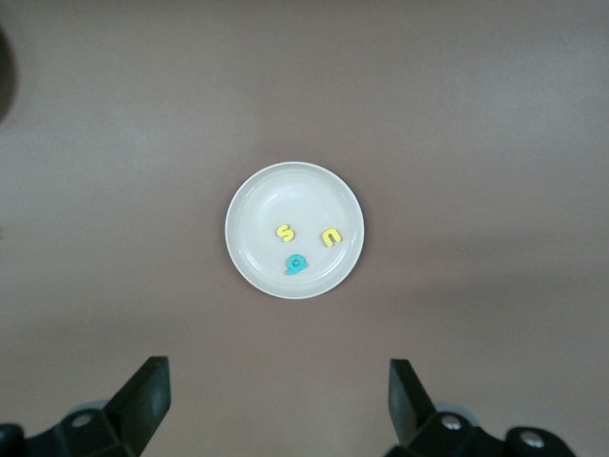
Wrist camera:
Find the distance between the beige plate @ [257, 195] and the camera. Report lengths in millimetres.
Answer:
Estimated at 542 millimetres.
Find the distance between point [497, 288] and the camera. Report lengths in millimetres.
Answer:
Estimated at 562 millimetres.
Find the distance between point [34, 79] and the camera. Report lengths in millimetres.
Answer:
Estimated at 536 millimetres.
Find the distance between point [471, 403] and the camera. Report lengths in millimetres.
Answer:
Estimated at 589 millimetres.
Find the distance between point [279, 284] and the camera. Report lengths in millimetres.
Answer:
Estimated at 562 millimetres.
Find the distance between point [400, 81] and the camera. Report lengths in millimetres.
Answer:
Estimated at 525 millimetres.
